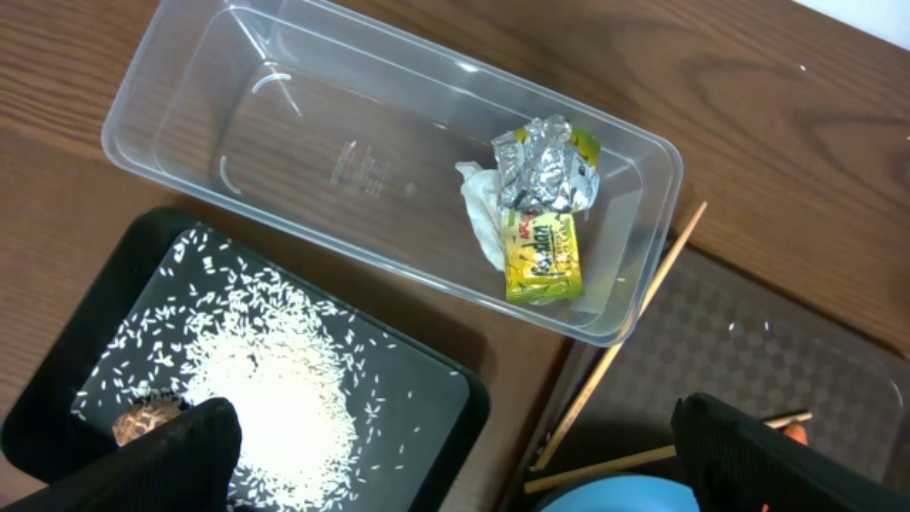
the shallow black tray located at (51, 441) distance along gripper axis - 154 millimetres.
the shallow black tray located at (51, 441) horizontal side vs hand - Left.
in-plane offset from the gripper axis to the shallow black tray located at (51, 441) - Left 278 millimetres; down 179 millimetres.
